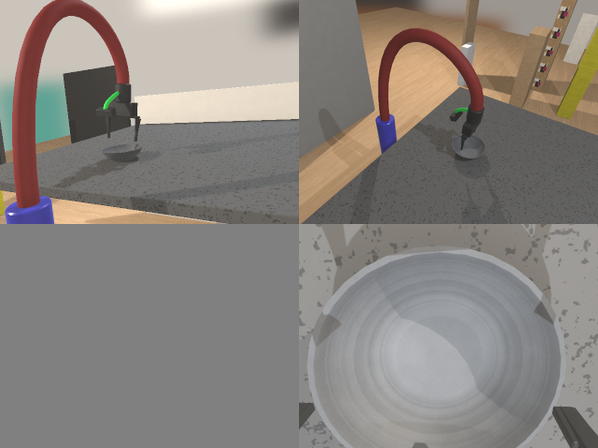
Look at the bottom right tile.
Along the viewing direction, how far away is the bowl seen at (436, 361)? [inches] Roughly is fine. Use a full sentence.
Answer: The bowl seen at (436, 361) appears at a camera distance of 7 inches.
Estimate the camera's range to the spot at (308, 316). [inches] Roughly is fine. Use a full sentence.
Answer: The spot at (308, 316) appears at a camera distance of 6 inches.
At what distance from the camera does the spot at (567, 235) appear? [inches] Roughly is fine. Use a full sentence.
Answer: Along the camera's viewing axis, the spot at (567, 235) is 6 inches out.
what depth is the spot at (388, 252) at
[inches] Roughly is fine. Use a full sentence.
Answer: The z-distance from the camera to the spot at (388, 252) is 6 inches.
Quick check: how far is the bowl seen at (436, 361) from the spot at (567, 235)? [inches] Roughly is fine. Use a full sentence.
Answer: The bowl seen at (436, 361) and the spot at (567, 235) sit about 5 inches from each other.
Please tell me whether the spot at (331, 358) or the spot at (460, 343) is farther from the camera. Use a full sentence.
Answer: In this photo, of the spot at (331, 358) and the spot at (460, 343), the more distant one is the spot at (460, 343).
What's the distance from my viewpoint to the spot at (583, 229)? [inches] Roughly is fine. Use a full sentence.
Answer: Measured from the camera, the spot at (583, 229) is 6 inches away.
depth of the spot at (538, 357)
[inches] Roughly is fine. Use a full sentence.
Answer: From the lens, the spot at (538, 357) is about 6 inches away.
